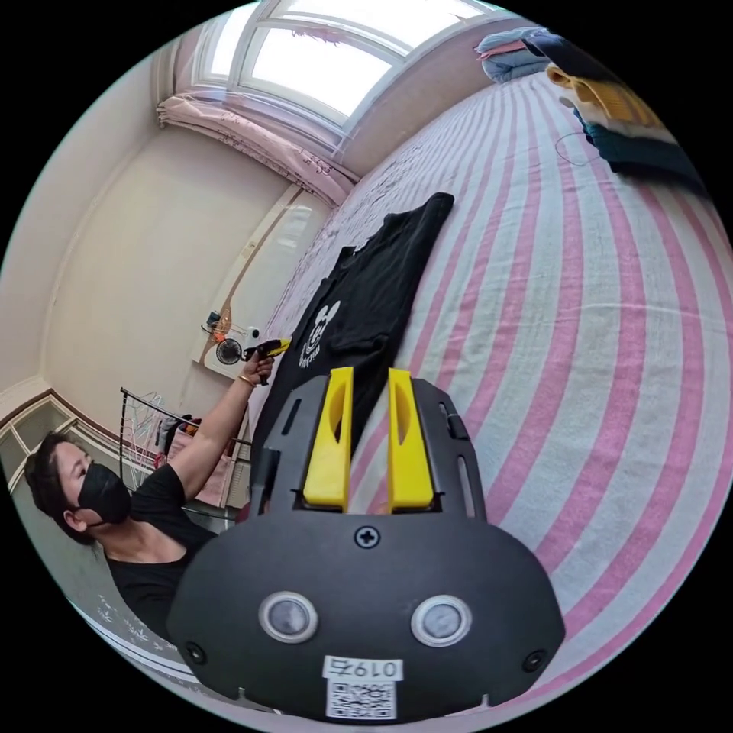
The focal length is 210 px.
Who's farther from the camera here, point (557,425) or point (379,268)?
point (379,268)
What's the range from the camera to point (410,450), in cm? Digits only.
7.4
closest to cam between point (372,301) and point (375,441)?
point (375,441)
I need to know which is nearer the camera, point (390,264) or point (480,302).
point (480,302)
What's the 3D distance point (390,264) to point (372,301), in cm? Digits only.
7.3
